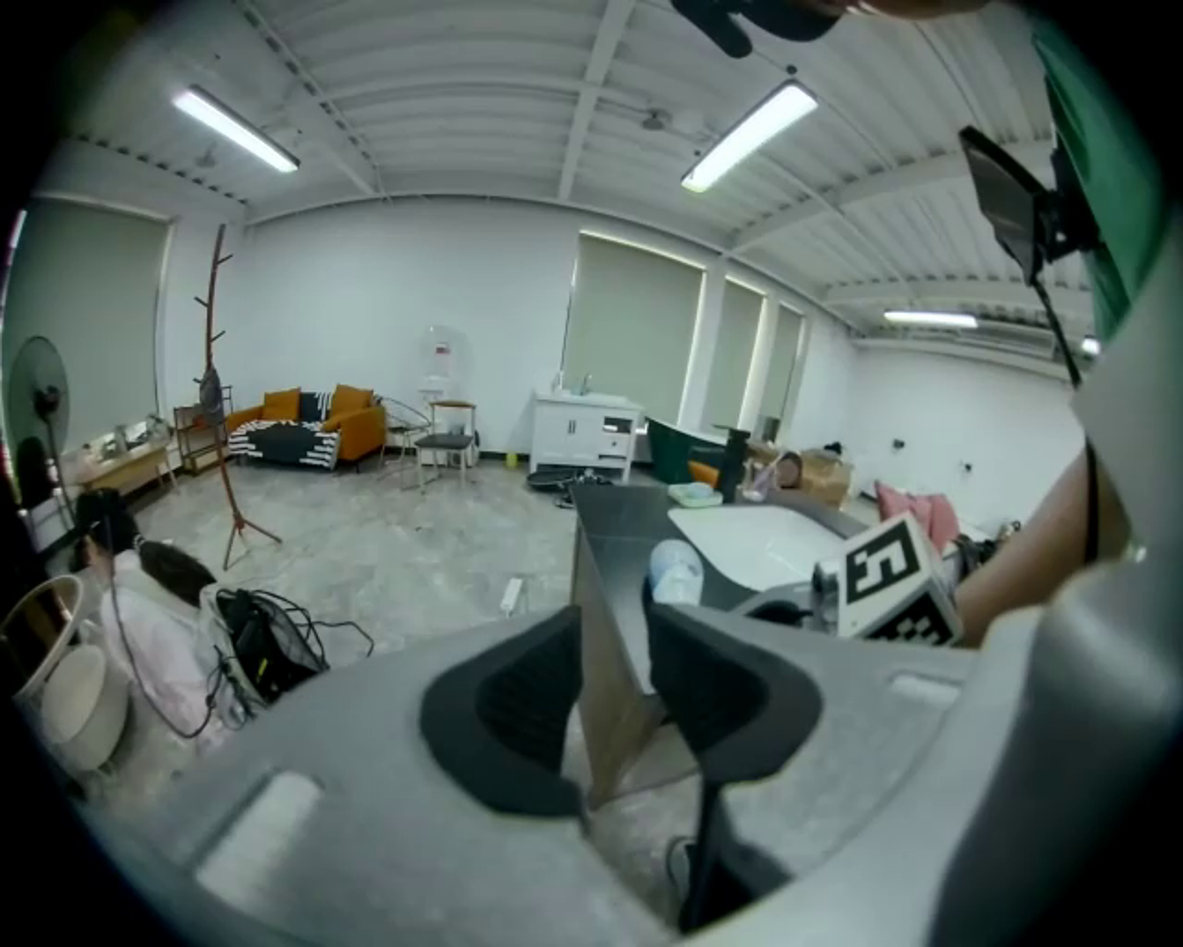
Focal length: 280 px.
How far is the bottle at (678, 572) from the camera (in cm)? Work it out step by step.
Real size: about 6.3 cm
Edges: (649, 572), (703, 572)
Apparent size = 703 - 649 = 54 px
Depth = focal length * real size / apparent size = 280 * 6.3 / 54 = 32.7 cm
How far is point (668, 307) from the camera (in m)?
2.82
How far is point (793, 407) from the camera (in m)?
3.66
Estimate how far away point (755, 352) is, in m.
3.29
